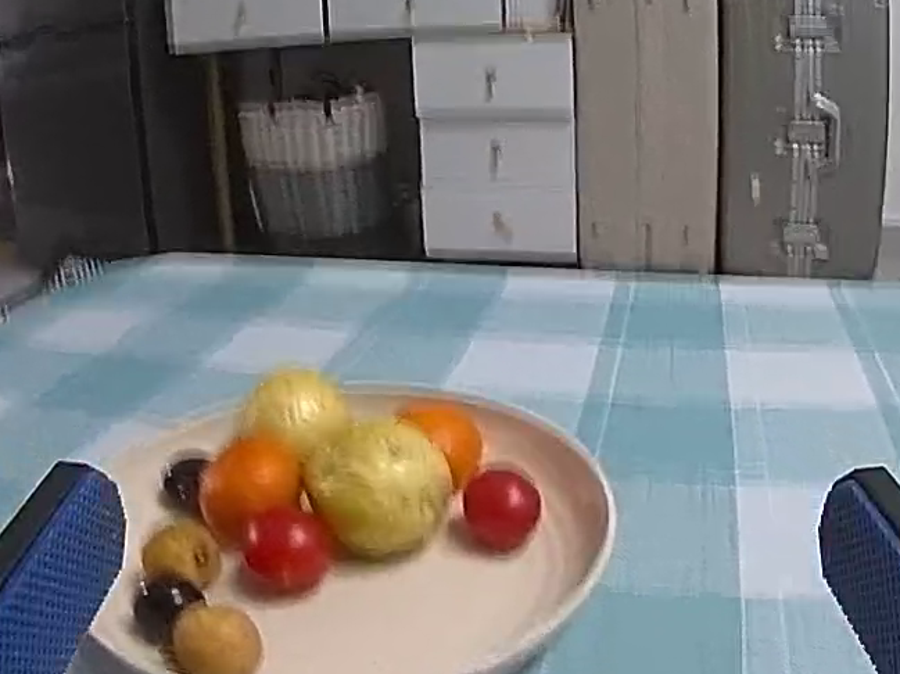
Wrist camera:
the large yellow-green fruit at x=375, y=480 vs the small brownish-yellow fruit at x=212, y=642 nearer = the small brownish-yellow fruit
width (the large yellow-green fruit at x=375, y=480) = 0.05 meters
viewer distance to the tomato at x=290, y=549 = 0.26 meters
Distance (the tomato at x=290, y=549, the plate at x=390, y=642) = 0.04 meters
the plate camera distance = 0.25 meters
